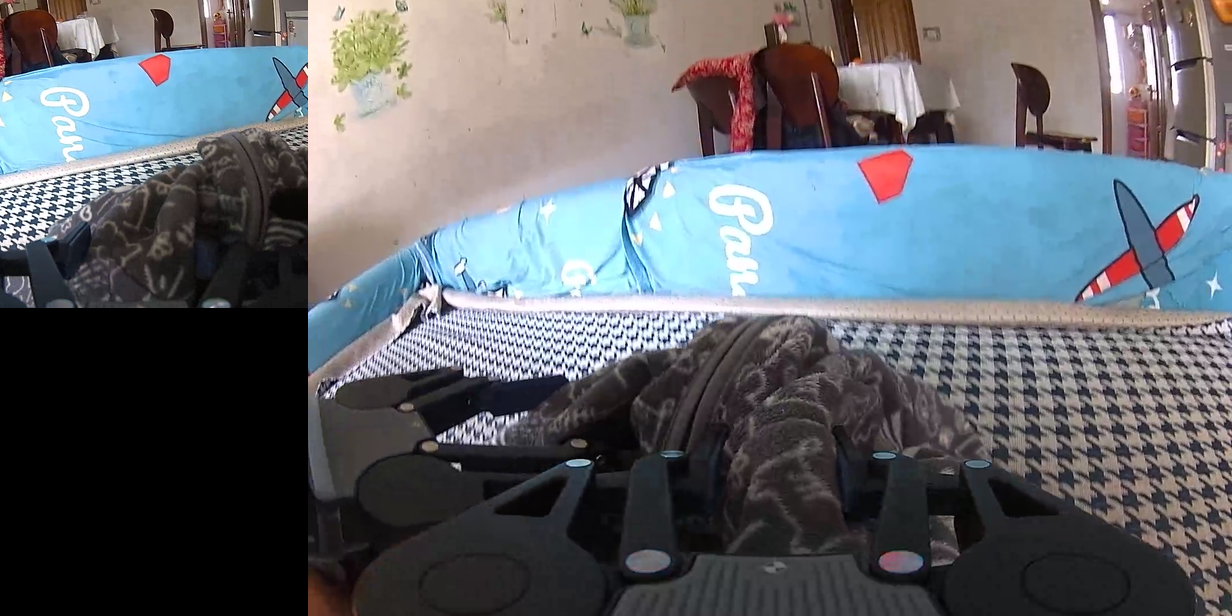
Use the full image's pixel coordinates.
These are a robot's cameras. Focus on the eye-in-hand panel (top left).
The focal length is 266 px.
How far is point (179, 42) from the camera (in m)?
3.674
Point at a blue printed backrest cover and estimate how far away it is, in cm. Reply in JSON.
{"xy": [131, 106], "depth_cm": 45.5}
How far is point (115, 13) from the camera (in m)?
3.555
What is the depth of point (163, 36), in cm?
233.2
